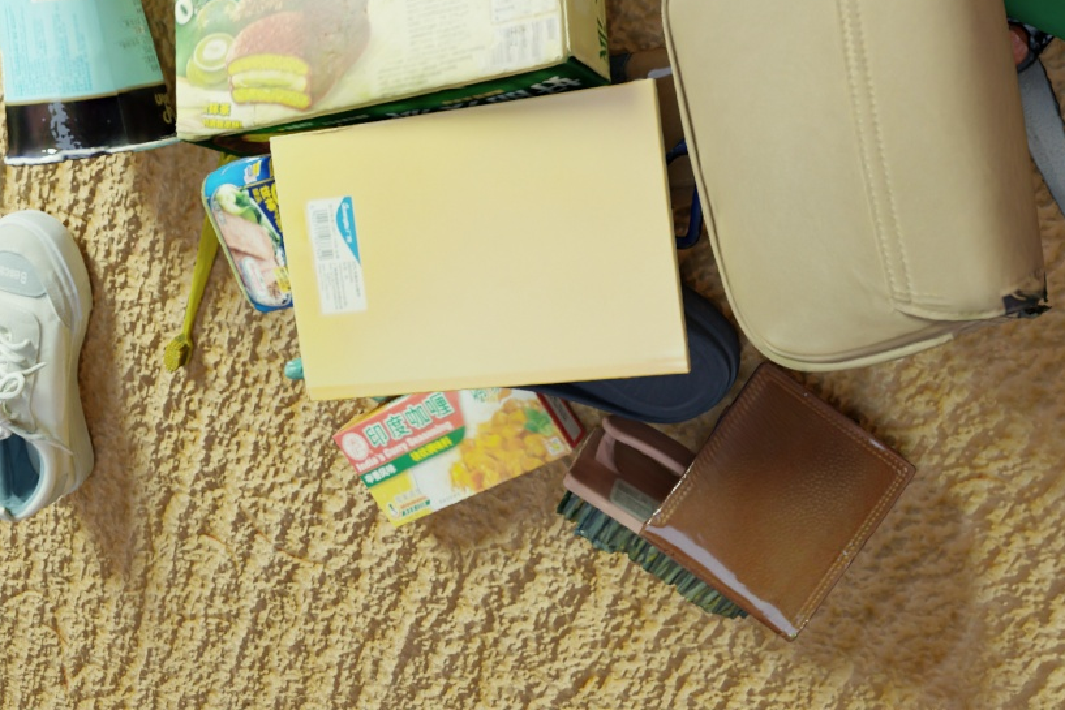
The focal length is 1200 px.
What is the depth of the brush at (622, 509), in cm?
70.2
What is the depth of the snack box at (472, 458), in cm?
76.9
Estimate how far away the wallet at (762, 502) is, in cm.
65.9
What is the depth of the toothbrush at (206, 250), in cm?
80.7
